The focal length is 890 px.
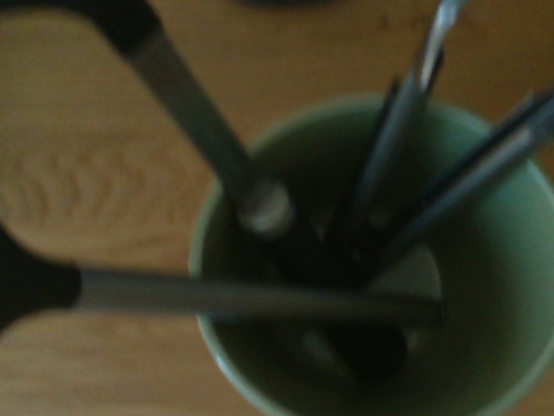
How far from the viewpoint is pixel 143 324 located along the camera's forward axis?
430mm

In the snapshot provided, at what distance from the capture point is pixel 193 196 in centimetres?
44.5

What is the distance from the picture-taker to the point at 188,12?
1.480ft

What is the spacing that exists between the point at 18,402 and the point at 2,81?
158mm

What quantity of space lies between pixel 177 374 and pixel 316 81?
0.159m

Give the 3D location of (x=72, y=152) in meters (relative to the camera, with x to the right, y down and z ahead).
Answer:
(-0.102, -0.028, 0.447)

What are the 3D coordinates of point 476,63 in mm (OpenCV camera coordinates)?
(99, -72, 441)

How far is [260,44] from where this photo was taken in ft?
1.473

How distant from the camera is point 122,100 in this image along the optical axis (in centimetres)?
45.0

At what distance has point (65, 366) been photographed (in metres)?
0.427

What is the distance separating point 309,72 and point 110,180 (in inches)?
4.44

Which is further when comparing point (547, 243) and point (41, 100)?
point (41, 100)

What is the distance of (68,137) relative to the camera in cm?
44.7

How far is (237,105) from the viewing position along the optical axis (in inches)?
17.54

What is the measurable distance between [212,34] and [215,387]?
0.175 metres

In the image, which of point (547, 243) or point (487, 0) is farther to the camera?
point (487, 0)

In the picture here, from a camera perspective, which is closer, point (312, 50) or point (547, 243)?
point (547, 243)
